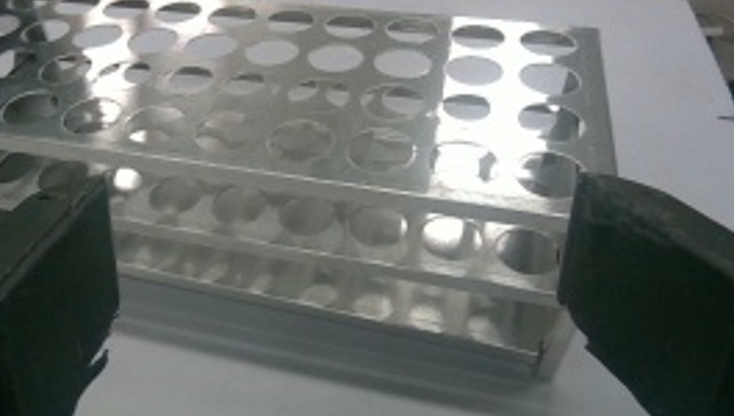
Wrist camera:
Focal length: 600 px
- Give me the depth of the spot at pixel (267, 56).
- The range from the camera to the spot at pixel (267, 56) is 21.1 cm.
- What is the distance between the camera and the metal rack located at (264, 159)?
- The metal rack located at (264, 159) sits 16.9 cm from the camera.
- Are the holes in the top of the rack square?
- No, they're round.
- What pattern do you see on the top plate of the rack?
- It has a regular grid of holes arranged in rows.
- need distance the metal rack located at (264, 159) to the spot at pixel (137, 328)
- A string stretched from the metal rack located at (264, 159) to the spot at pixel (137, 328) would measure 9.2 cm.
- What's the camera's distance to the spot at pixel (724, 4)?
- The spot at pixel (724, 4) has a depth from the camera of 188.7 cm.
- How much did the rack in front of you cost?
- I can't tell from a photo.
